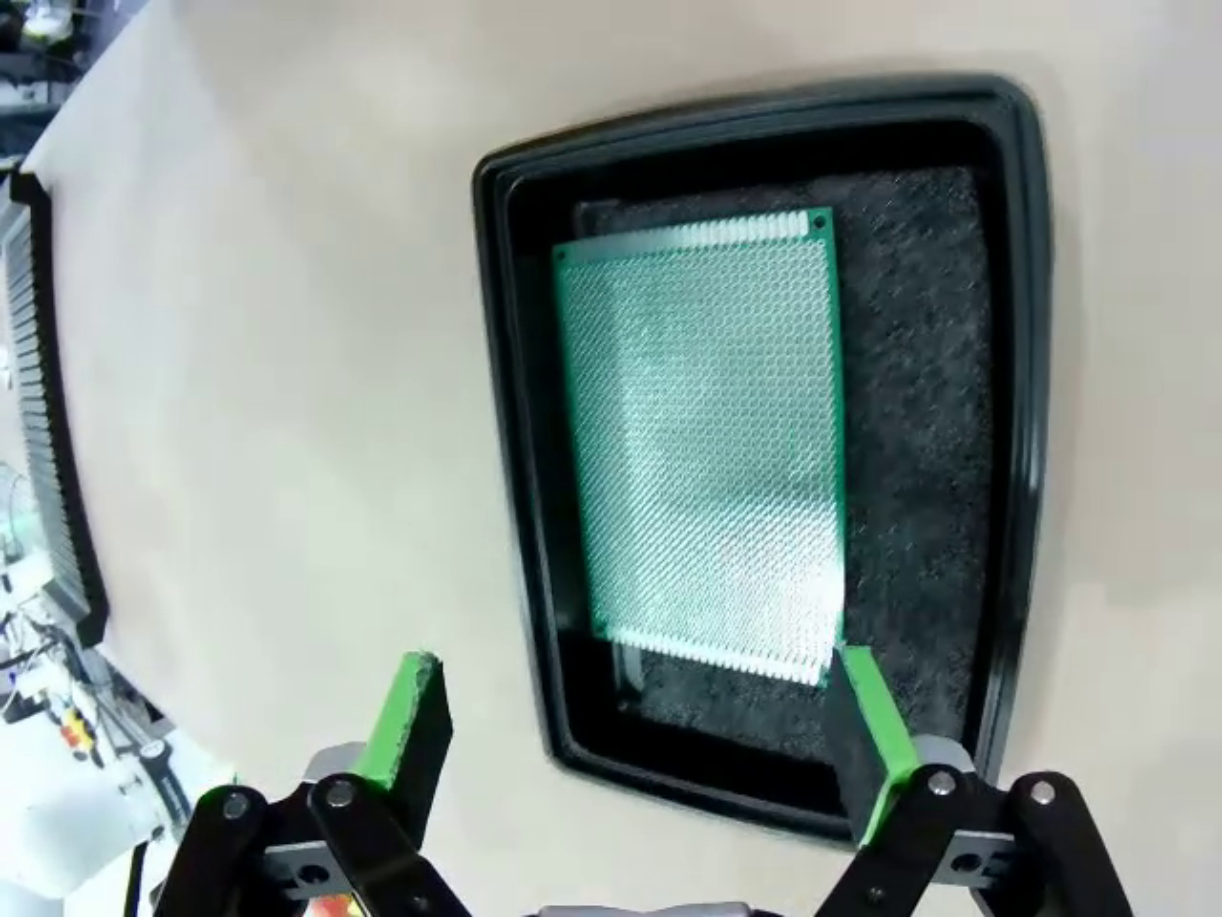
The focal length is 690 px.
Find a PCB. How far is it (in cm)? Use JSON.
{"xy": [707, 446], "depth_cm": 17.5}
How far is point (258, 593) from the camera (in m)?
0.348
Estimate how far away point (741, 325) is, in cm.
16.3
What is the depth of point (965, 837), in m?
0.080
